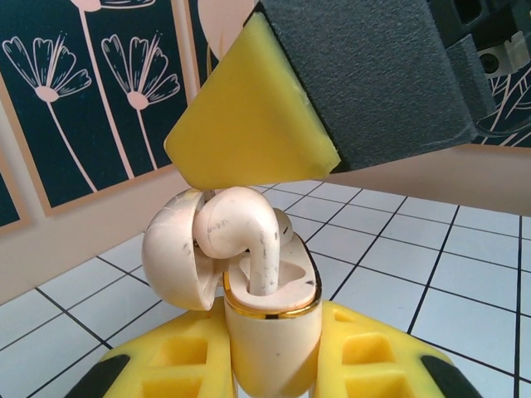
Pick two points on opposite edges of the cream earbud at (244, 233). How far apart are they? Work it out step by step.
True size ~ 2.0 cm
Edge pixels: (207, 201), (279, 264)
Size in the image = sqrt((279 - 207)**2 + (264 - 201)**2) = 96 px
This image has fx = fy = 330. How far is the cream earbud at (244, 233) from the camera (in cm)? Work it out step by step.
Distance = focal length * true size / size in the image = 330 * 2.0 / 96 = 6.9 cm
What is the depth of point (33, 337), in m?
0.411
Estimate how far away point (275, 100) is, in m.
0.062
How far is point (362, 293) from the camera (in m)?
0.442
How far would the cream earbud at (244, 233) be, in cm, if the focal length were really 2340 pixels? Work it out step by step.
Distance = focal length * true size / size in the image = 2340 * 2.0 / 96 = 48.8 cm
